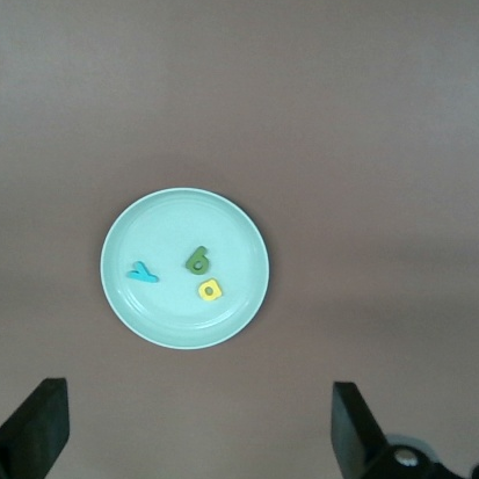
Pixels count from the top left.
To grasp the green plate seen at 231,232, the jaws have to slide right.
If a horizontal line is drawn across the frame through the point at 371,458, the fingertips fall above it.
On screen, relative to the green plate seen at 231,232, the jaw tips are lower.
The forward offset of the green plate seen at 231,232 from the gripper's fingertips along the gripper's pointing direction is 38 cm.
